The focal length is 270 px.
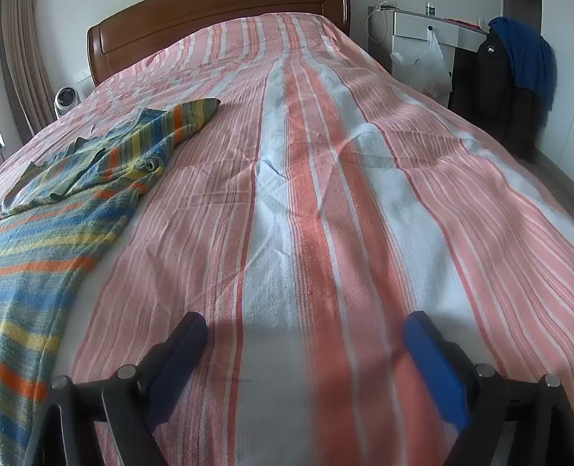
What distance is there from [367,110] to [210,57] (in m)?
1.149

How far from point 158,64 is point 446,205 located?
1639 mm

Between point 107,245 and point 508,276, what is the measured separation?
0.236 metres

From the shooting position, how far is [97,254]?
0.144 meters

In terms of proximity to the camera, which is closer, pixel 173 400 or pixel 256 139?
pixel 173 400

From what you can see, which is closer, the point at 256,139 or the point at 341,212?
the point at 341,212

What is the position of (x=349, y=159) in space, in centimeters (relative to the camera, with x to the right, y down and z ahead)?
(4.6, -5.5, 19.1)

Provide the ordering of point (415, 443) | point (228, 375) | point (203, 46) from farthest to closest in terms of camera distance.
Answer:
point (203, 46) > point (228, 375) > point (415, 443)

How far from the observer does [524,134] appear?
113.8 cm

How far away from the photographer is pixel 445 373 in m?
0.063

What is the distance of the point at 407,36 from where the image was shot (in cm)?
104.8

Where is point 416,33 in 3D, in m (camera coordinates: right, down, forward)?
(0.668, -1.091, 1.026)

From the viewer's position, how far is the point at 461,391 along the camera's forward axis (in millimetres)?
53

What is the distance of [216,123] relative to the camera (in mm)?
287

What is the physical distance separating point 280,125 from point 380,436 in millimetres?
258

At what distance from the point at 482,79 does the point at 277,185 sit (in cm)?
170.0

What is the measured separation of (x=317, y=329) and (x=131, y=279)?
0.336ft

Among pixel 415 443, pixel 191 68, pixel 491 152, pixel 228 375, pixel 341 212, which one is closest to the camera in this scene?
pixel 415 443

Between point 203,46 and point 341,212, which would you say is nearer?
point 341,212

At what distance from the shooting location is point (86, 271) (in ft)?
0.437

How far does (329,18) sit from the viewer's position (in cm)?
124.9

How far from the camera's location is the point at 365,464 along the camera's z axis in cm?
6.1

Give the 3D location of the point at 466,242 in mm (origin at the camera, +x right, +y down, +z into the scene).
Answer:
(95, 4, 120)
